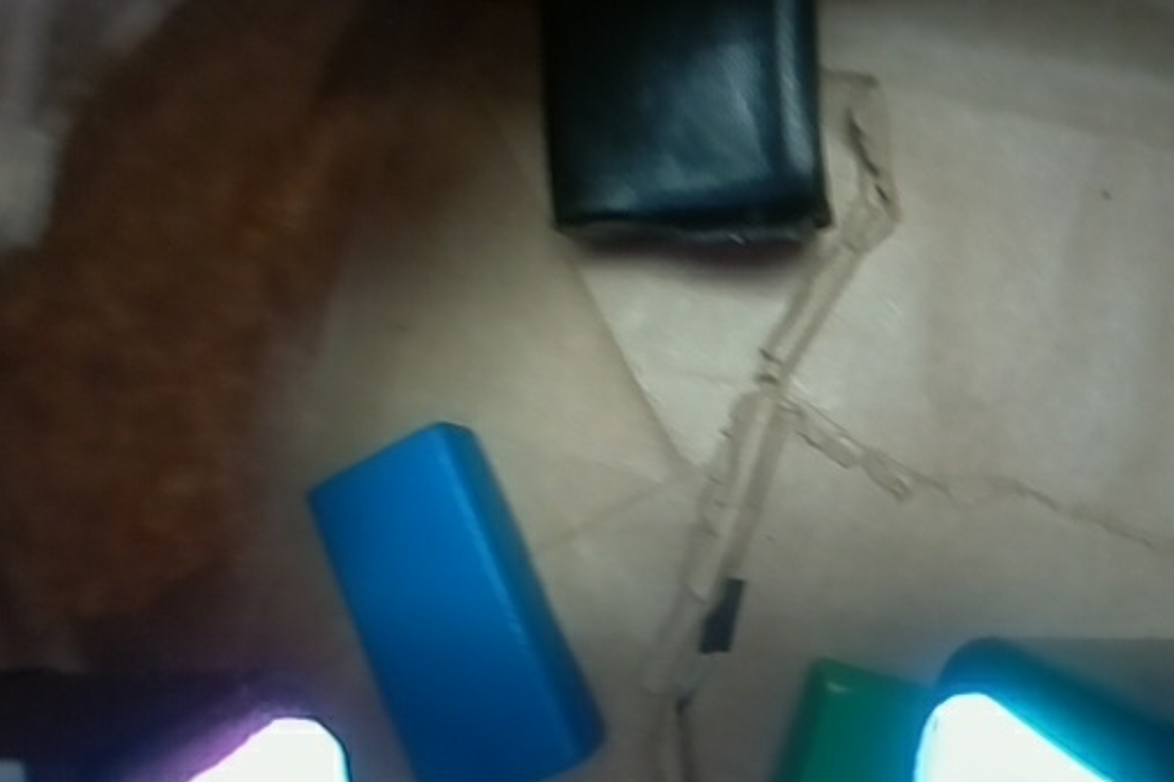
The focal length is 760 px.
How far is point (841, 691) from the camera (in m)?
0.125
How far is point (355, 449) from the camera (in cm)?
15.4
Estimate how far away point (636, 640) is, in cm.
14.2
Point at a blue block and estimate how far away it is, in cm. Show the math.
Pixel: (477, 675)
Edges: (366, 653), (536, 582)
Span in pixels = √((536 − 366)² + (653 − 582)²) = 184 px
Real span ≈ 3.2 cm
Distance from the camera = focal length × real span / span in pixels = 760 × 3.2 / 184 = 13.2 cm
